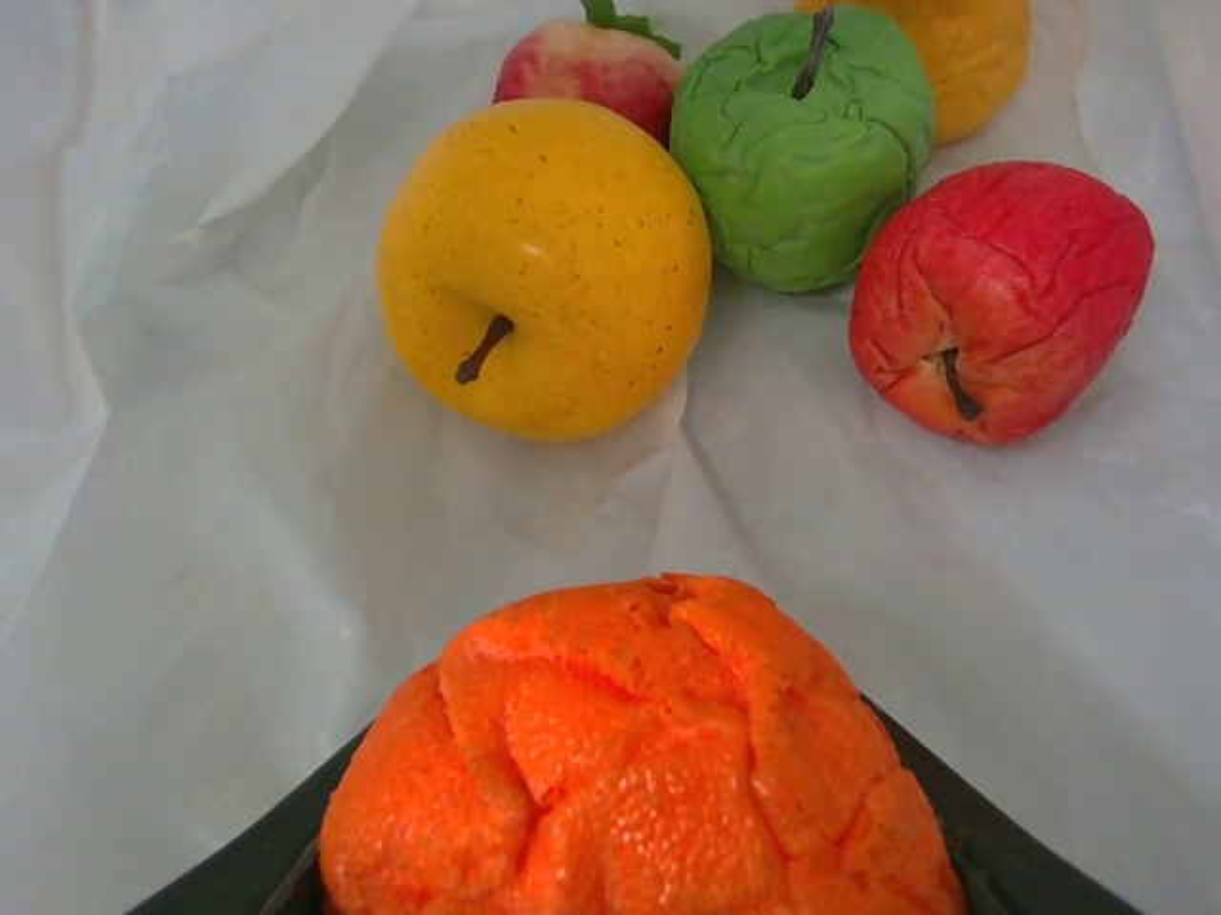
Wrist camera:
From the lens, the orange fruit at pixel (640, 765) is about 7 centimeters away.
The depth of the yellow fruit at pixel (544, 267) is 16 centimeters.
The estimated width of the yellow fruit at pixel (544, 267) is 7 centimeters.
